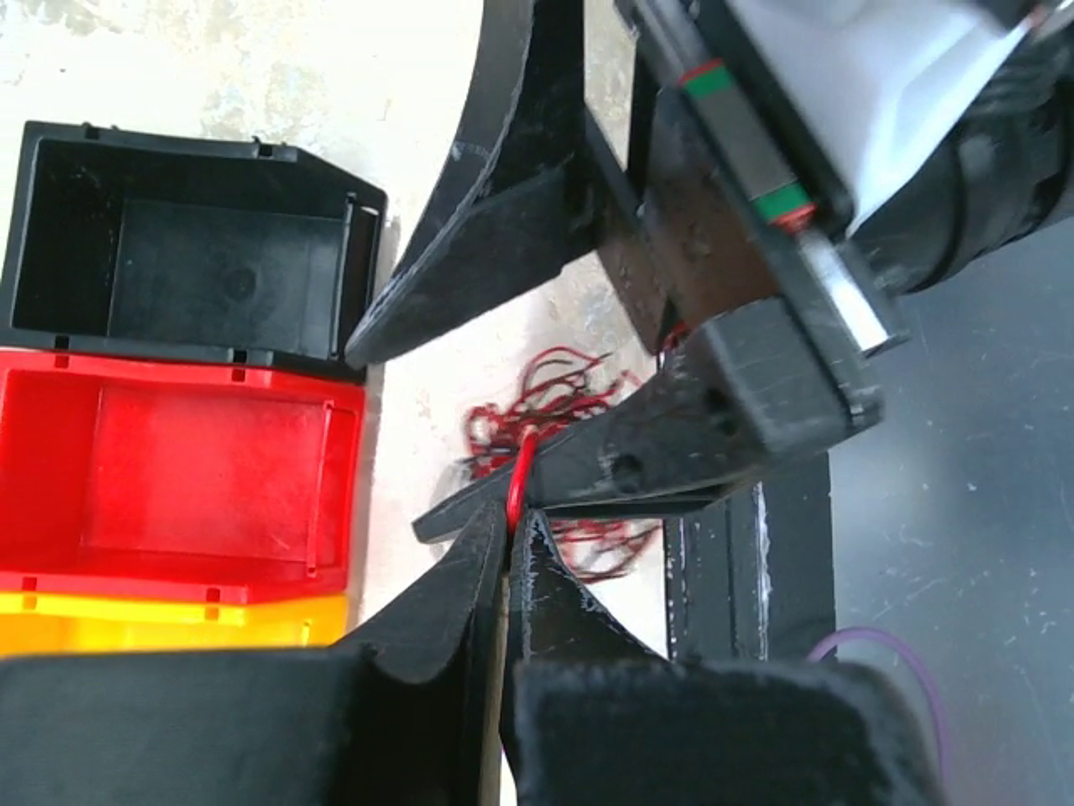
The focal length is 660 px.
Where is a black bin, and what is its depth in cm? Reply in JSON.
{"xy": [158, 247], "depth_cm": 41.3}
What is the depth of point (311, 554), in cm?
36.7
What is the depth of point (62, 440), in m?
0.370
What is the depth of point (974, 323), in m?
0.446
